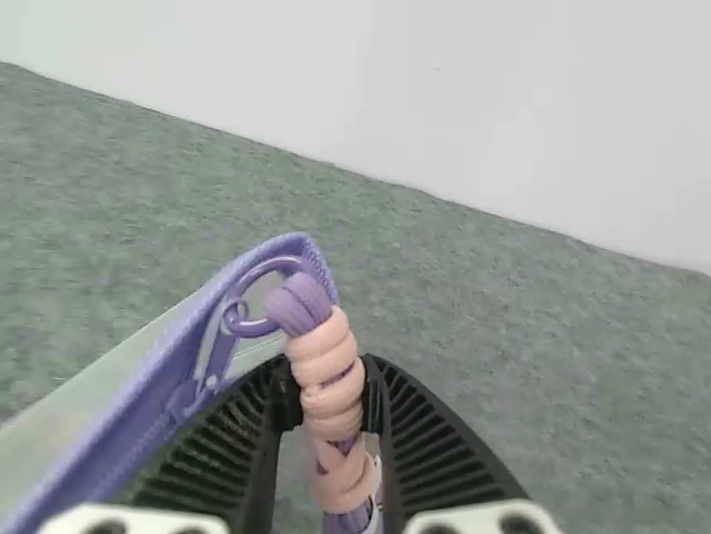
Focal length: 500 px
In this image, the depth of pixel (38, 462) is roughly 0.25 m.
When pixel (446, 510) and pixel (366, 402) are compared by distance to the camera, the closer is pixel (446, 510).
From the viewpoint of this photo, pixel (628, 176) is 0.54 m away.
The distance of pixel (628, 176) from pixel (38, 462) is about 0.56 m.
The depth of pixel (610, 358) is 0.45 m.
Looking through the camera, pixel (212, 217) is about 0.43 m away.
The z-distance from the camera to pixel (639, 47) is 0.45 m.
